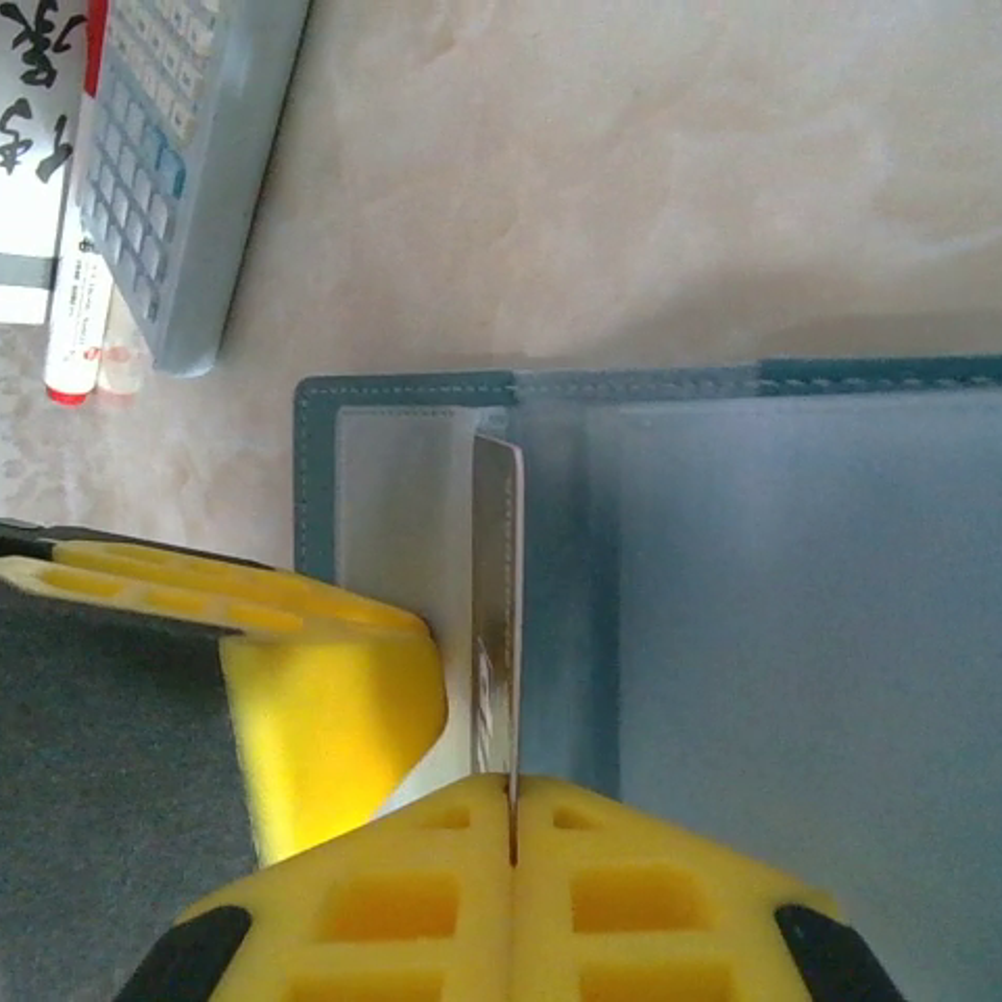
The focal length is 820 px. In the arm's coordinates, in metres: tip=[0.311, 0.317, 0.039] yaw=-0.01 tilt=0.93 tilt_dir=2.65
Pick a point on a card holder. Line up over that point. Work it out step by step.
Card holder: at (881, 669)
Spot straight below the gripper: (659, 762)
Gap right in the image ≈ 0.030 m
Gap up in the image ≈ 0.018 m
Image right, in the arm's axes = (cos(yaw), sin(yaw)) = (cos(-0.01), sin(-0.01)) = (1.000, -0.010)
Image up, in the arm's axes = (-sin(yaw), cos(yaw)) = (0.010, 1.000)
Move = gap right * image right + gap up * image up = 0.030 * (1.000, -0.010) + 0.018 * (0.010, 1.000) = (0.030, 0.018) m
Target = tip + move = (0.311, 0.317) + (0.030, 0.018) = (0.341, 0.335) m
Length of the move = sqrt(0.030^2 + 0.018^2) = 0.035 m
Lined up already (within 0.02 m)? 0.035 >= 0.02, so no
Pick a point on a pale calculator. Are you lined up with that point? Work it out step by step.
Pale calculator: at (180, 168)
Spot straight below the gripper: (659, 762)
Gap right in the image ≈ -0.115 m
Gap up in the image ≈ 0.104 m
Image right, in the arm's axes = (cos(yaw), sin(yaw)) = (cos(-0.01), sin(-0.01)) = (1.000, -0.010)
Image up, in the arm's axes = (-sin(yaw), cos(yaw)) = (0.010, 1.000)
Move = gap right * image right + gap up * image up = -0.115 * (1.000, -0.010) + 0.104 * (0.010, 1.000) = (-0.114, 0.105) m
Target = tip + move = (0.311, 0.317) + (-0.114, 0.105) = (0.197, 0.422) m
Length of the move = sqrt((-0.114)^2 + 0.105^2) = 0.155 m
Lined up (within 0.02 m)? 0.155 >= 0.02, so no
